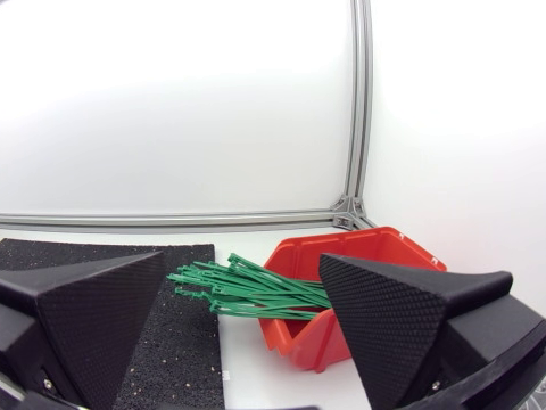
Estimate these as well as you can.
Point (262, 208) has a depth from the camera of 68 cm.
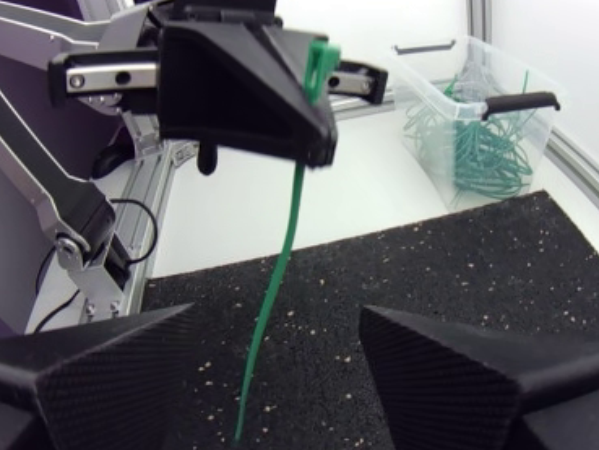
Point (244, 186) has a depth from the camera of 62 cm.
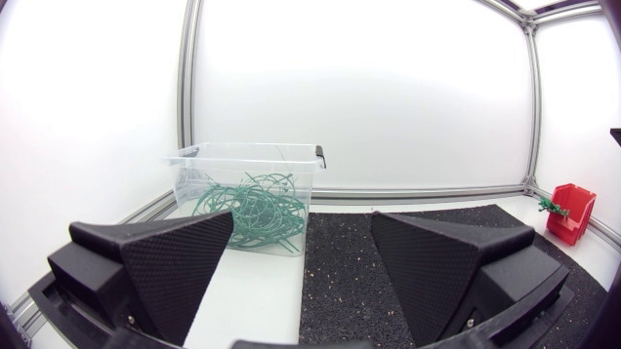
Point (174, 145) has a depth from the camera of 55 cm.
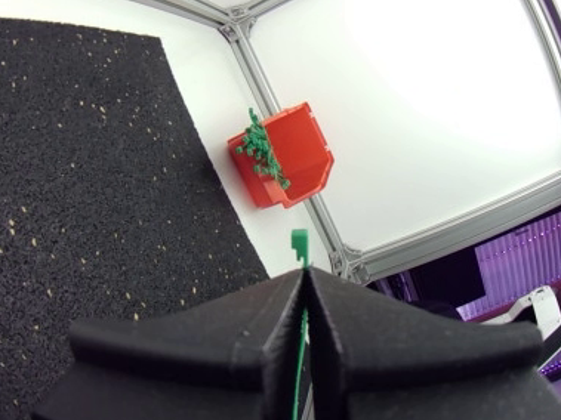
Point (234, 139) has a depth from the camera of 56 cm.
